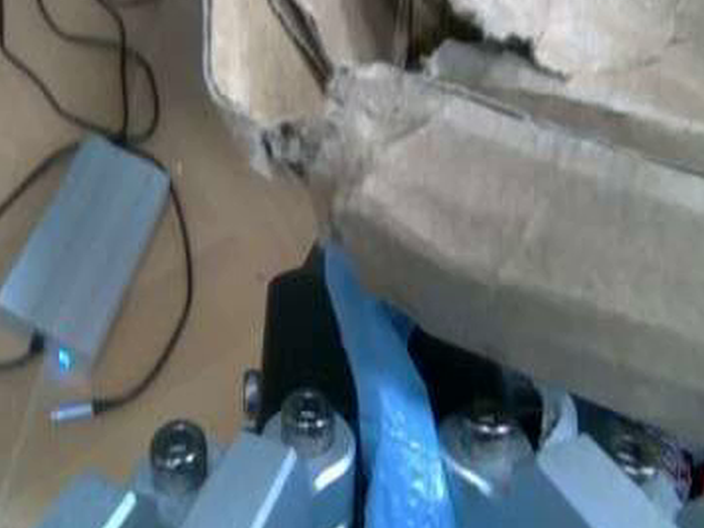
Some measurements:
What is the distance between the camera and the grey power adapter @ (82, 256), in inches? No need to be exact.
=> It's about 34 in away.
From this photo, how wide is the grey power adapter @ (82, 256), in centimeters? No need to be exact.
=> roughly 14 cm
